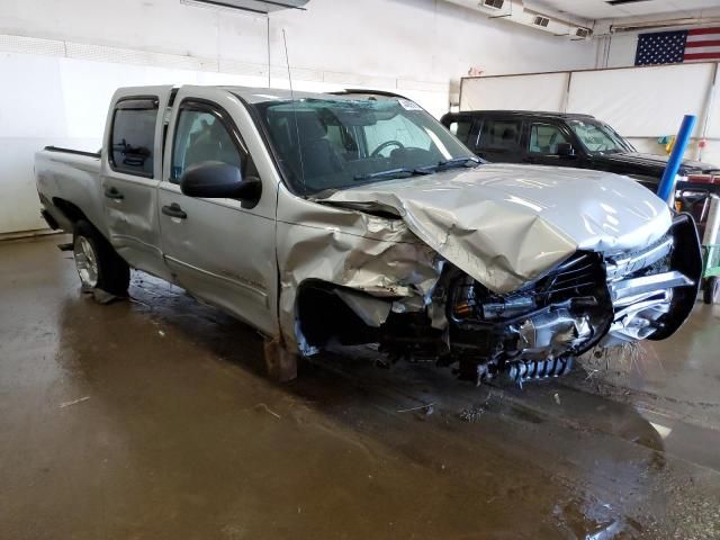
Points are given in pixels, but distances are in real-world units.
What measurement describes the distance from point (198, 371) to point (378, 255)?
70.8 inches

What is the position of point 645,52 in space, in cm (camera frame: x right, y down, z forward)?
(829, -633, 1527)

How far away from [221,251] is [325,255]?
84 cm

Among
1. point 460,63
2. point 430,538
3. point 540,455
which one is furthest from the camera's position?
point 460,63

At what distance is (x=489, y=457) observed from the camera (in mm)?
2553

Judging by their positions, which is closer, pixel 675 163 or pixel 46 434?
pixel 46 434

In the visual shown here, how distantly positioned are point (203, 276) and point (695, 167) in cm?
664

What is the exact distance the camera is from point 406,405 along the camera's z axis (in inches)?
119

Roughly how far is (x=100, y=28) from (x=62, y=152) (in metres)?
3.39

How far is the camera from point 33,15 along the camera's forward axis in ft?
22.0

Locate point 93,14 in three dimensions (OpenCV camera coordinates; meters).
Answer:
(-3.65, -3.51, 7.20)

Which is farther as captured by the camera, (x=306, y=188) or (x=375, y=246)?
(x=306, y=188)

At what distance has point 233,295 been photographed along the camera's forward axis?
3113 millimetres

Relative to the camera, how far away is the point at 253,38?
29.6 ft

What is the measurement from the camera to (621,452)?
2.61 meters

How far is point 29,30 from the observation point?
22.1 ft

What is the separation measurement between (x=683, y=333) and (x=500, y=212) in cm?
297

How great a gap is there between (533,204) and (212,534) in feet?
6.11

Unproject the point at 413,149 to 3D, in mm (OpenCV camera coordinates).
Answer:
(337, -763, 3311)

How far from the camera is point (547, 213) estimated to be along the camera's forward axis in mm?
2084

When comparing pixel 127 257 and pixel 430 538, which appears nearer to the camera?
pixel 430 538

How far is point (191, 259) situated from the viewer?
3.30 metres

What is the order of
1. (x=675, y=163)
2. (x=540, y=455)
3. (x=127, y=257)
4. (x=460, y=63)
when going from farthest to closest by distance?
1. (x=460, y=63)
2. (x=127, y=257)
3. (x=675, y=163)
4. (x=540, y=455)
